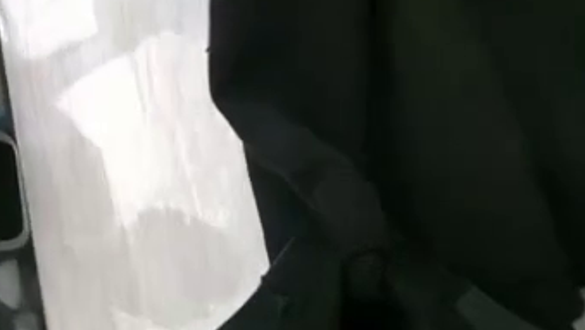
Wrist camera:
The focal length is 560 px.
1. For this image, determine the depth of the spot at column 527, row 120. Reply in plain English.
Estimated at 11.3 centimeters.
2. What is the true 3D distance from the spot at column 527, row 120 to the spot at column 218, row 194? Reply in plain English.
8.3 centimeters
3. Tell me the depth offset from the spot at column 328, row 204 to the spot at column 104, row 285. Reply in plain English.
7.2 centimeters more distance.
